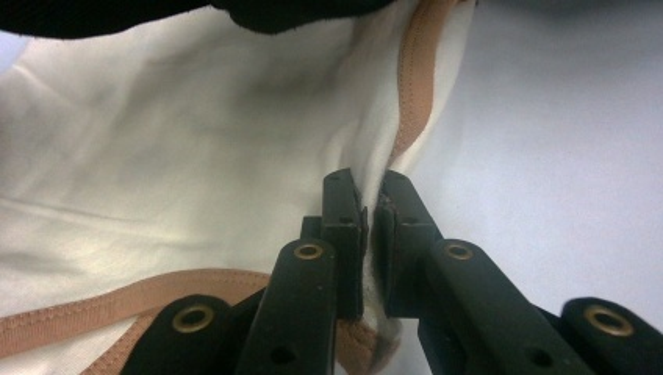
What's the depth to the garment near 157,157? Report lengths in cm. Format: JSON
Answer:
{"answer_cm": 14.4}
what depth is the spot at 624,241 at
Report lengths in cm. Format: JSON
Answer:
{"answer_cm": 10.8}
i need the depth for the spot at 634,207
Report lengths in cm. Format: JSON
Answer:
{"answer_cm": 11.1}
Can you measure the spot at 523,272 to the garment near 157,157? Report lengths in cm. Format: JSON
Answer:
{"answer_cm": 14.6}
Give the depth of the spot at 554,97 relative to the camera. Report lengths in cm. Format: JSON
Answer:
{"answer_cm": 13.1}
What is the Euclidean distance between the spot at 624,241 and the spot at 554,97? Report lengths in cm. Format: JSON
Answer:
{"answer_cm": 5.8}
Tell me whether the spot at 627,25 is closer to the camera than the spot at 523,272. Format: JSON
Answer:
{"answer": false}
